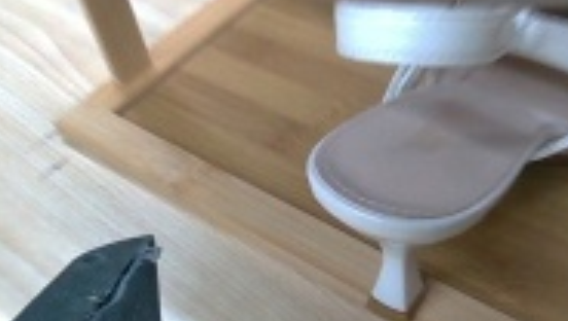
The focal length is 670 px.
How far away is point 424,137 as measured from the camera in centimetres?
18.9

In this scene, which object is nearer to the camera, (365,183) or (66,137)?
(365,183)

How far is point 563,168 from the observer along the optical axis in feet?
0.844

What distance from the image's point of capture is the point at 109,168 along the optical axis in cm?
30.7

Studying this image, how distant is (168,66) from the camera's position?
335 mm

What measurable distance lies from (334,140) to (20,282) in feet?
0.506

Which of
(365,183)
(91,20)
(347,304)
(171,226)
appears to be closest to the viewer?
(365,183)

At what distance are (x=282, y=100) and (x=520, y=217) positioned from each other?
120 mm

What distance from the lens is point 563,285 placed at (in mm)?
222

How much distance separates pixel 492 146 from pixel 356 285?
74mm

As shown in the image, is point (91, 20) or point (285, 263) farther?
point (91, 20)

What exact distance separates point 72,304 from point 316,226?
0.178 m

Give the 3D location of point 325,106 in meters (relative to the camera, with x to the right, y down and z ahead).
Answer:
(0.019, -0.023, 0.303)

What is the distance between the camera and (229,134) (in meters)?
0.301

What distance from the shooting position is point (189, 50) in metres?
0.343

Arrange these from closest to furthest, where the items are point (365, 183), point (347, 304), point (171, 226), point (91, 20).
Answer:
point (365, 183) < point (347, 304) < point (171, 226) < point (91, 20)

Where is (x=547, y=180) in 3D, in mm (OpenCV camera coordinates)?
(102, 8, 254)

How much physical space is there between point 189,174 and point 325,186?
12.3 centimetres

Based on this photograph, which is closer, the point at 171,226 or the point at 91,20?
the point at 171,226

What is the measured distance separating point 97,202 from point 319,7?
0.495ft

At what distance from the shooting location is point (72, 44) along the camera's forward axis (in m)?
0.380

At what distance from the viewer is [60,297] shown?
0.081 m

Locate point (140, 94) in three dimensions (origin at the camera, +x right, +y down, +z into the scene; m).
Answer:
(-0.067, -0.030, 0.326)
